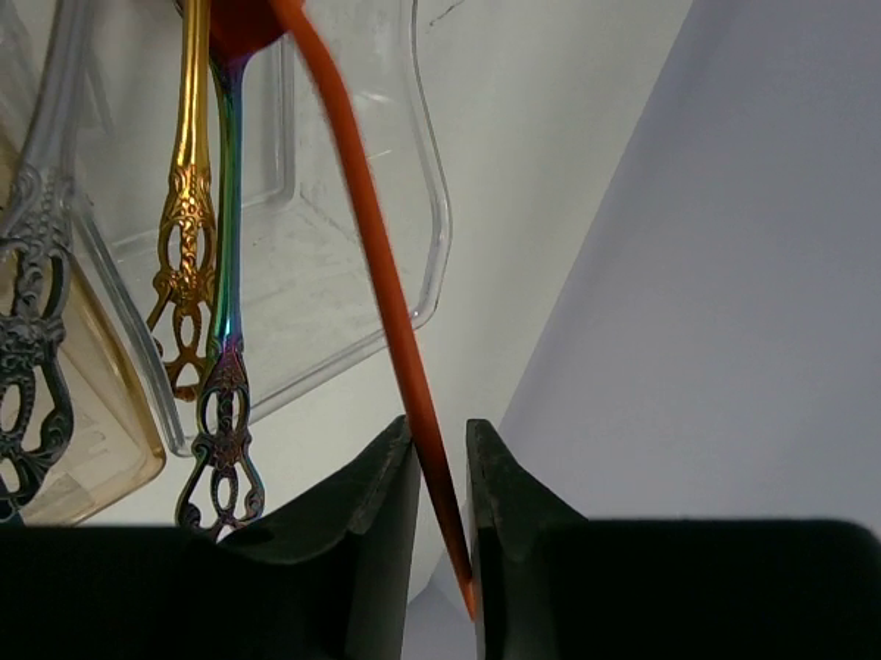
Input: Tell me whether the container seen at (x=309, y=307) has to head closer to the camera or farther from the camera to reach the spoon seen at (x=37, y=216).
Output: Closer.
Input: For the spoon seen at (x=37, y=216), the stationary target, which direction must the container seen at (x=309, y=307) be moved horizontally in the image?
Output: Left.
